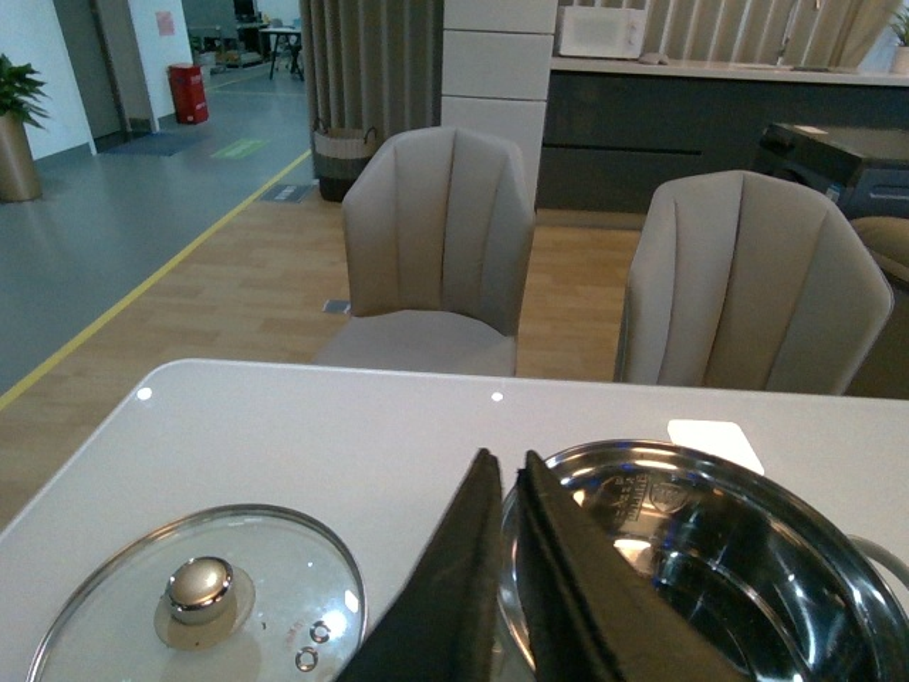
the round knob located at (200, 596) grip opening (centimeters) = 4.6
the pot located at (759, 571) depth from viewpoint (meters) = 0.400
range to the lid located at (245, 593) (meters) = 0.435
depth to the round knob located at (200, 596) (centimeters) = 39.9
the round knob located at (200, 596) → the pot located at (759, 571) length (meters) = 0.397
